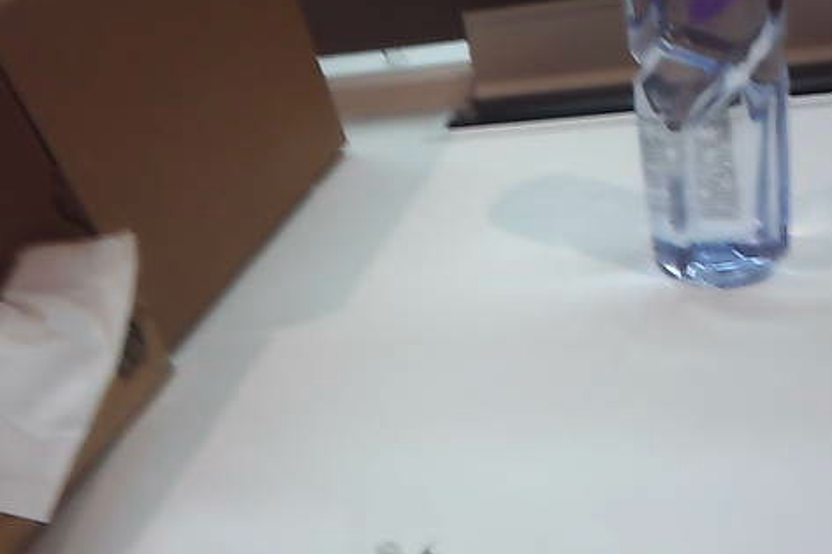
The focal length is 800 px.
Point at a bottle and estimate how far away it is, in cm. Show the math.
Position in the image: (711, 102)
Endpoints: (637, 63), (785, 61)
Span in pixels = sqrt((785 - 637)^2 + (63 - 61)^2) = 148 px
Actual span: about 5.7 cm
Depth = focal length * actual span / span in pixels = 800 * 5.7 / 148 = 30.8 cm
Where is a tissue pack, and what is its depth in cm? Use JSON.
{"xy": [4, 368], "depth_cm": 30.4}
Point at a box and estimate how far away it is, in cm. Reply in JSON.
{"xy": [129, 85], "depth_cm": 37.6}
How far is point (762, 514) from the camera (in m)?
0.257
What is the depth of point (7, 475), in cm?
28.3
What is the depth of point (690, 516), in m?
0.261
